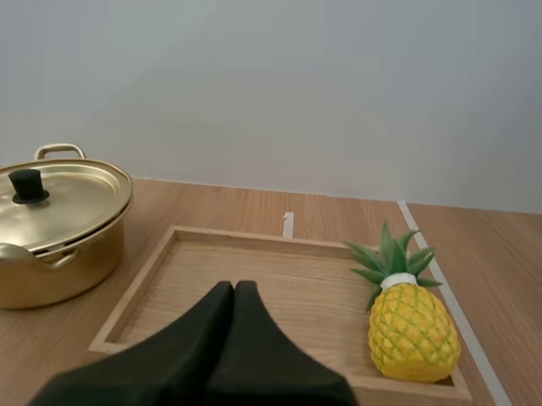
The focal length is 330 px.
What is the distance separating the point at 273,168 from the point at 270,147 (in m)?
0.033

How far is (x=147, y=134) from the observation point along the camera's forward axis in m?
0.470

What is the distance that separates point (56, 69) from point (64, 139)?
100mm

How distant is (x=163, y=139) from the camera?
1.548 ft

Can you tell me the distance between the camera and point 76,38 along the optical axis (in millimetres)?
411

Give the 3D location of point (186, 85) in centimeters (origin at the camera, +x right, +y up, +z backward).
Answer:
(-11.3, 15.9, -42.8)

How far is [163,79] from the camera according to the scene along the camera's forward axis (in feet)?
1.403

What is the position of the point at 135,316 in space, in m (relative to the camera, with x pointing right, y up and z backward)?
(-0.114, -0.092, -0.272)

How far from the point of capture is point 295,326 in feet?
0.897

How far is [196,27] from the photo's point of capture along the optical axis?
1.284ft

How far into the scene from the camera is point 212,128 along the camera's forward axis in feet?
1.499

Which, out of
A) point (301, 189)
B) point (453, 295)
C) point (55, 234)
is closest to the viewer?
point (55, 234)

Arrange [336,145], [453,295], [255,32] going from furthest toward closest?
[336,145], [255,32], [453,295]

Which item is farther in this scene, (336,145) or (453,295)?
(336,145)

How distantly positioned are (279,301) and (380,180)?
0.262m

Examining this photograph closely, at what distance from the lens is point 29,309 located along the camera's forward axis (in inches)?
11.12

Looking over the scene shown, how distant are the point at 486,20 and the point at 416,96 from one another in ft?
0.333

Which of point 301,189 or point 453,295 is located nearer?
point 453,295

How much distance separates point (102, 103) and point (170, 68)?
0.116m

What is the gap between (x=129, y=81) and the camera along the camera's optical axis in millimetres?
434

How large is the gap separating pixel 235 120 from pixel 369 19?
0.203 m

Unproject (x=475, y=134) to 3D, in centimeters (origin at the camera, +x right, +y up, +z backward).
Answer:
(26.5, 9.4, -42.6)
